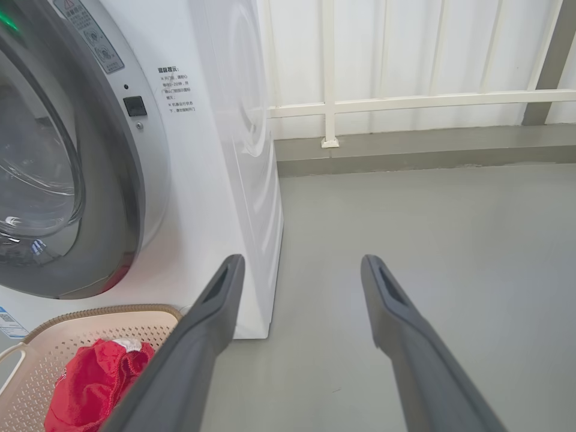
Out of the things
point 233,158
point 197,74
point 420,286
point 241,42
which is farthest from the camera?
point 420,286

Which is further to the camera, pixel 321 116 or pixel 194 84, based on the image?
pixel 321 116

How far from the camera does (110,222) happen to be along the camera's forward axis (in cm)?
35.4

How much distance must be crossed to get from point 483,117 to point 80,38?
127.8cm

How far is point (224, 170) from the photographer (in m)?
0.351

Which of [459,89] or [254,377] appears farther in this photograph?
[459,89]

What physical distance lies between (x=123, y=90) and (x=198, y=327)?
0.343 m

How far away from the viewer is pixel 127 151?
30.4 centimetres

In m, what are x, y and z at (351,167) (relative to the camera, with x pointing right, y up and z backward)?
(0.231, 0.173, -1.053)

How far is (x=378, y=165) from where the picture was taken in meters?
1.043

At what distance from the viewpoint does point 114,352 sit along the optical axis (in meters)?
0.426

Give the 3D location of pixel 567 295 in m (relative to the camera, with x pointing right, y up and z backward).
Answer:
(0.554, -0.158, -0.549)

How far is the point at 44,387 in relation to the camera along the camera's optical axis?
463 millimetres

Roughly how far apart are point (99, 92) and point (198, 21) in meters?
0.117

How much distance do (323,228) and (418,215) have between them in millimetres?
278

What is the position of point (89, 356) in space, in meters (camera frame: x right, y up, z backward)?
(-0.295, -0.210, -0.433)

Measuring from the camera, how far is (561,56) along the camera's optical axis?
0.907 metres

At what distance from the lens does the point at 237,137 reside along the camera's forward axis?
1.322ft

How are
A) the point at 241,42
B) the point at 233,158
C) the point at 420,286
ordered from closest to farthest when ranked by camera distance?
1. the point at 233,158
2. the point at 241,42
3. the point at 420,286

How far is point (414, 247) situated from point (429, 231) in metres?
0.083

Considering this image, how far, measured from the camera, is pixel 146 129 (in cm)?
34.3

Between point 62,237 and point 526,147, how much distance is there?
1.282m

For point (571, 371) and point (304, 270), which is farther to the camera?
point (304, 270)
